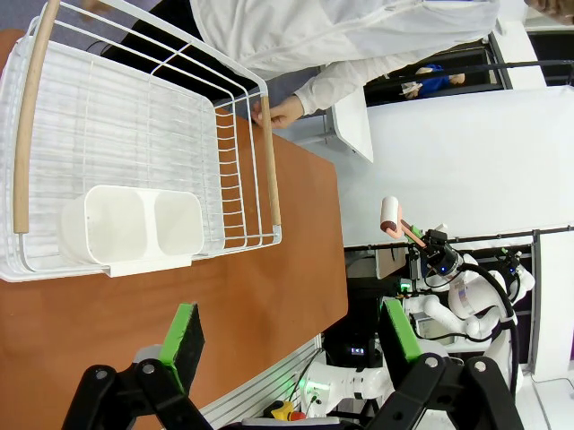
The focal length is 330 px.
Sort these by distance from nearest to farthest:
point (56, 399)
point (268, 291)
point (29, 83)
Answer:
1. point (29, 83)
2. point (56, 399)
3. point (268, 291)

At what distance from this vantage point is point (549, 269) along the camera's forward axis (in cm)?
231.1

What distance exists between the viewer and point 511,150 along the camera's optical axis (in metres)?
1.75

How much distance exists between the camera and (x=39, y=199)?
1.048ft

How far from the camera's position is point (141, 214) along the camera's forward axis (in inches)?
12.55

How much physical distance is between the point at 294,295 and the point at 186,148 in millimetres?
489

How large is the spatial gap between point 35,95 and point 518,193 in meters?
2.31

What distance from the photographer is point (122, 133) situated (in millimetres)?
445

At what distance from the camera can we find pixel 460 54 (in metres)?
2.60

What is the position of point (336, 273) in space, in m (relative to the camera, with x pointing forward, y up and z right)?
(1.161, -0.196, 0.181)

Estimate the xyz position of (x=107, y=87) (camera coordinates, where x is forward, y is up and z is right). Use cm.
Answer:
(41.9, 20.4, -27.6)

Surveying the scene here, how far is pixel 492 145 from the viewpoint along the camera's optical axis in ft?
5.94

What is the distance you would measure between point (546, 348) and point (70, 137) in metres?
3.80

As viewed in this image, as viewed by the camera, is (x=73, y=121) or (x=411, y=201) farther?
(x=411, y=201)

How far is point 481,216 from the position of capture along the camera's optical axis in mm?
1845

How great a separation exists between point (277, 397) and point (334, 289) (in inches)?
16.84

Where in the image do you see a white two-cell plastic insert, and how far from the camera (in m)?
(143, 224), 0.320 m

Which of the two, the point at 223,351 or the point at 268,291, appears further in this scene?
the point at 268,291
